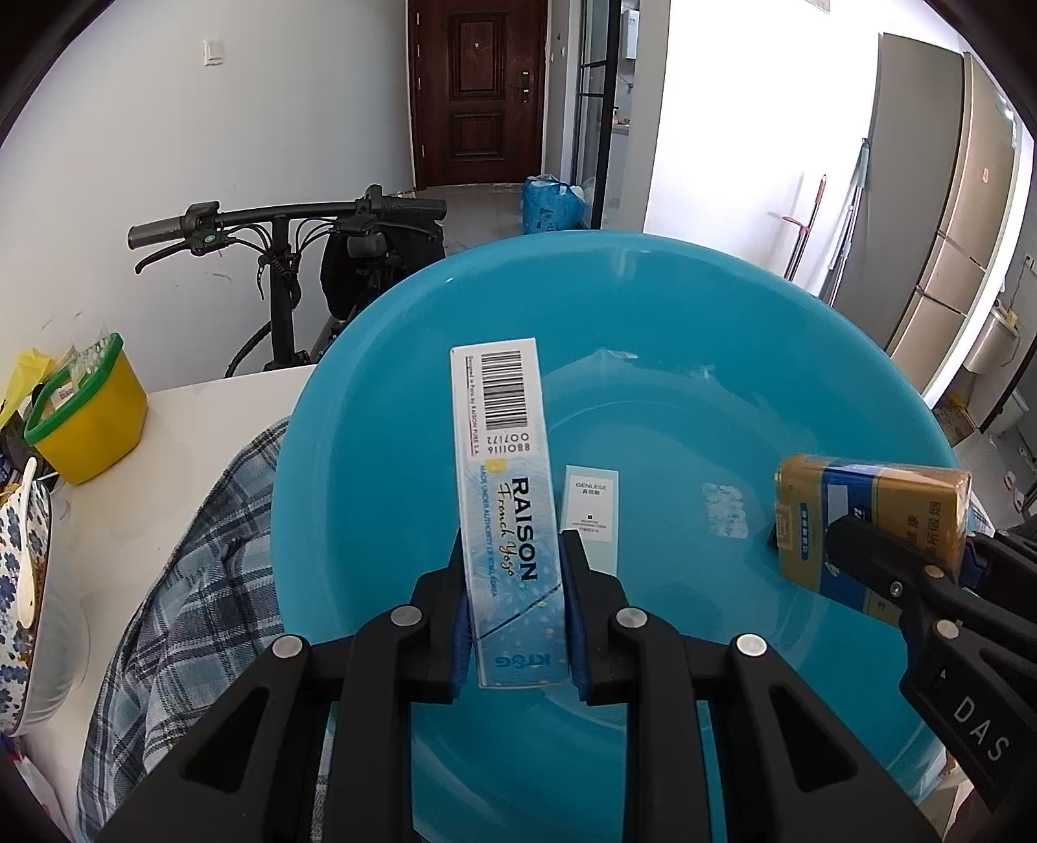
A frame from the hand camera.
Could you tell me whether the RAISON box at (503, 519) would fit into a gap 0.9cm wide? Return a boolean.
False

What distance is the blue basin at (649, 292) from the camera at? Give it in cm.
Roughly 24.5cm

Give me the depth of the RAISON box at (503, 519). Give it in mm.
Roughly 89mm

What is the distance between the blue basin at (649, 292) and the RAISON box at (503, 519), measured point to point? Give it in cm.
Roughly 21.5cm

